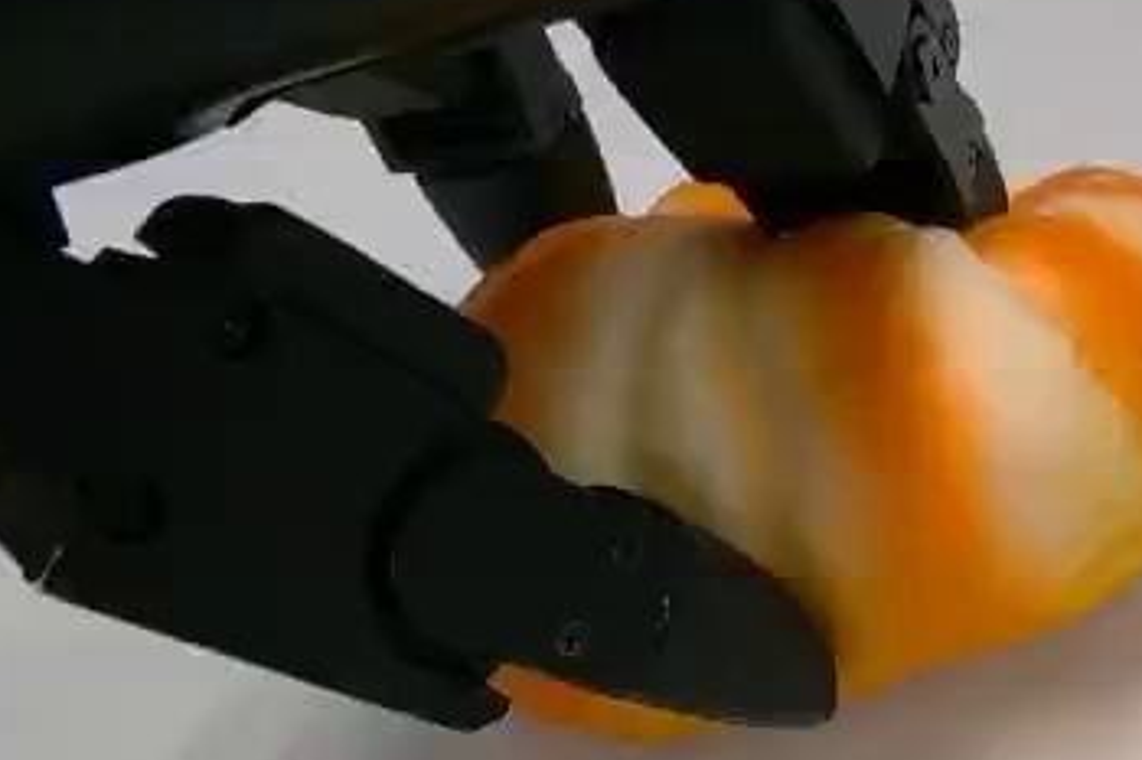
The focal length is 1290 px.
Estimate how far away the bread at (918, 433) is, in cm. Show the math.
Real size: about 5.0 cm
Opposite edges: (846, 224), (994, 649)
Size in the image = sqrt((994 - 846)^2 + (649 - 224)^2) = 450 px
Distance = focal length * real size / size in the image = 1290 * 5.0 / 450 = 14.3 cm
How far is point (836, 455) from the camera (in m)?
0.134
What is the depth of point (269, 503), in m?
0.086
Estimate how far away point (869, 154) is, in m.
0.136
